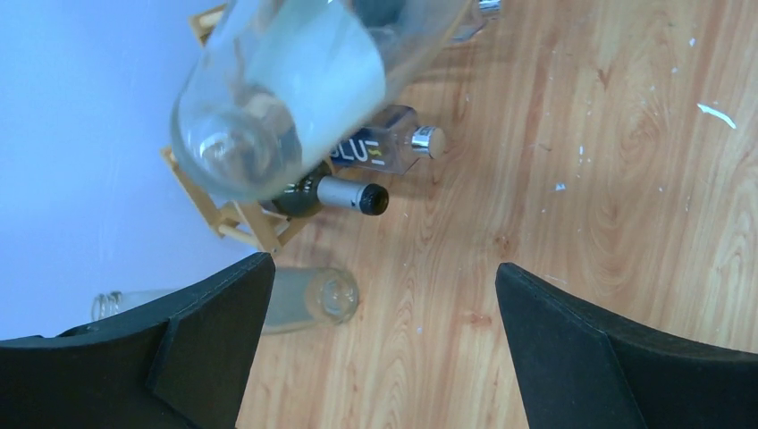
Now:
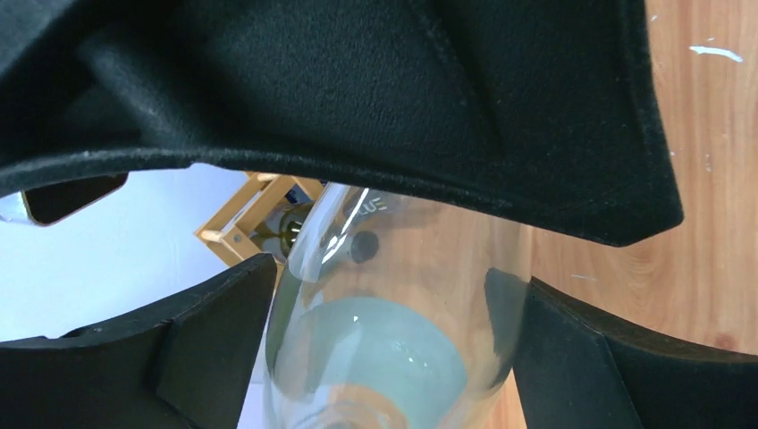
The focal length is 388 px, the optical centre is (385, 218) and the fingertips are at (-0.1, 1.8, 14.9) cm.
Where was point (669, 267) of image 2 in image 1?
[634, 283]
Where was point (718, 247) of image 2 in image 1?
[678, 272]
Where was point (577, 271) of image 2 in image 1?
[552, 272]
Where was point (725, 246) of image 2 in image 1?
[684, 273]
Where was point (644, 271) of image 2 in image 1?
[612, 283]
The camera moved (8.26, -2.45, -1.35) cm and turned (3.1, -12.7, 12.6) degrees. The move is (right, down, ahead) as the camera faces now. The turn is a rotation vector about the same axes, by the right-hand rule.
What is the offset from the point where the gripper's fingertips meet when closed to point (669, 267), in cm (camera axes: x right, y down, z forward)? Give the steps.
Same point in image 1: (634, 283)
Lens distortion: small
Corrected for the turn = (634, 283) rotated by (-3.1, 12.7, -12.6) degrees = (794, 241)
Shift in x = 794 - 669 = 125 px
Pixels from centre = 794 - 385 = 409 px
Depth = (focal length * move right - pixels from centre * move ahead) / shift = (388 * 8.26 - 409 * (-1.35)) / 125 = (3204.88 - (-552.15)) / 125 = 3757.03 / 125 = 30.1 cm
Right of the camera ~ 22.4 cm
Down from the camera ~ 3.9 cm
Offset = (right, down, depth) - fingertips = (22.4, 3.9, 30.1) - (-0.1, 1.8, 14.9) = (22.5, 2.1, 15.2) cm
Is that point where the fingertips would close? no
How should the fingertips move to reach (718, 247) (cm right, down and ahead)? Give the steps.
Same point in image 1: (678, 272)
Lens distortion: small
Corrected for the turn = (678, 272) rotated by (-3.1, 12.7, -12.6) degrees = (854, 216)
Shift in x = 854 - 718 = 136 px
Pixels from centre = 854 - 385 = 469 px
Depth = (focal length * move right - pixels from centre * move ahead) / shift = (388 * 8.26 - 469 * (-1.35)) / 136 = (3204.88 - (-633.15)) / 136 = 3838.03 / 136 = 28.2 cm
Right of the camera ~ 24.6 cm
Down from the camera ~ 2.1 cm
Offset = (right, down, depth) - fingertips = (24.6, 2.1, 28.2) - (-0.1, 1.8, 14.9) = (24.7, 0.3, 13.3) cm
Is that point where the fingertips would close? no
